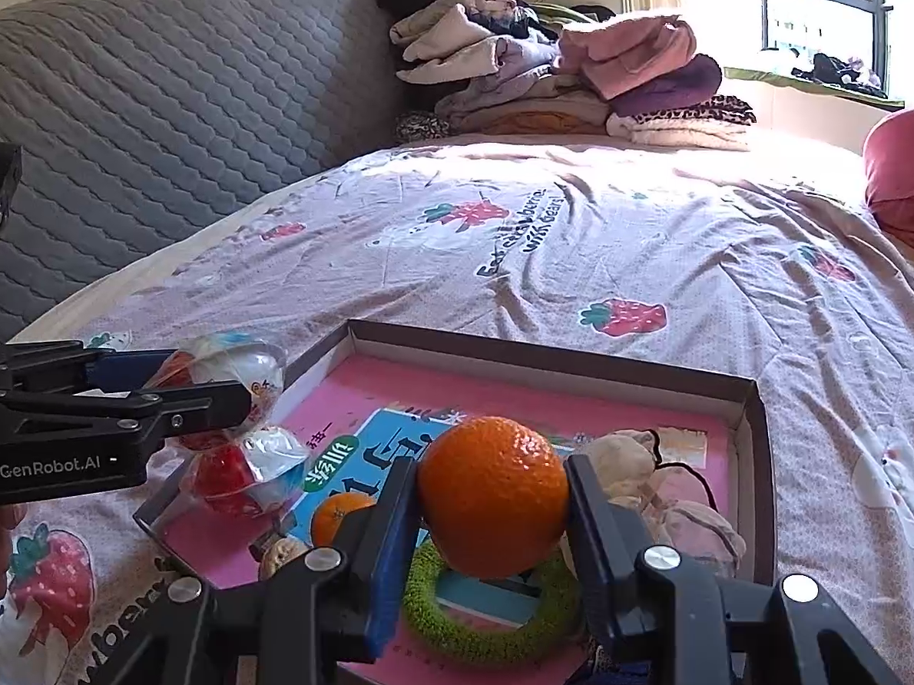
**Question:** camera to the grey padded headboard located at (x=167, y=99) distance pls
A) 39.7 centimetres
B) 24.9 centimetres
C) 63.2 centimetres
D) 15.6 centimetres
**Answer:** C

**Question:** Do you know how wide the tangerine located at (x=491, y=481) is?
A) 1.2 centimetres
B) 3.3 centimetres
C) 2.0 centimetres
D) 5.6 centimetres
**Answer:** B

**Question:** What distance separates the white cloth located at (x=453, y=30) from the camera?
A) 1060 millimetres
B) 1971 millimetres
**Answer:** A

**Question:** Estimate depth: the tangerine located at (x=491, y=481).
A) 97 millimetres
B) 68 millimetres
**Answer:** A

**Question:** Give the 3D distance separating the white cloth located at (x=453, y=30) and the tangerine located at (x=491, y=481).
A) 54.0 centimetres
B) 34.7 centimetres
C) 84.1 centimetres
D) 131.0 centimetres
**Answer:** D

